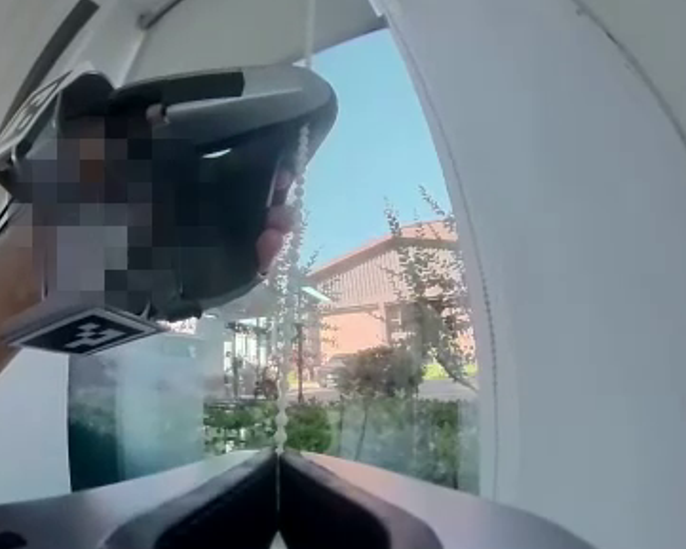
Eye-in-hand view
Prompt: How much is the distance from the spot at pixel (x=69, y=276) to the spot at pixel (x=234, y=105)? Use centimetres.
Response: 9.6

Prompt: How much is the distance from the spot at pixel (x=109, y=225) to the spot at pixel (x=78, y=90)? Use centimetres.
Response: 6.8

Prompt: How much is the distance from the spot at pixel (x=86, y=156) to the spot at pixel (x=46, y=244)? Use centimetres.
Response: 4.1

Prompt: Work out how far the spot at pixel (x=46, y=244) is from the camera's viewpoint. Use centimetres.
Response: 8.0

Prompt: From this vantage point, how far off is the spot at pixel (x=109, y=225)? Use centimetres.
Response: 9.2

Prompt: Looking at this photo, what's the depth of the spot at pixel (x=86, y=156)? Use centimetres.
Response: 8.8

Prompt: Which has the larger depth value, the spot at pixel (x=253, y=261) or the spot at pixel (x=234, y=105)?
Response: spot at pixel (x=253, y=261)

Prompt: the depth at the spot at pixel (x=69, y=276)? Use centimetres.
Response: 8.2

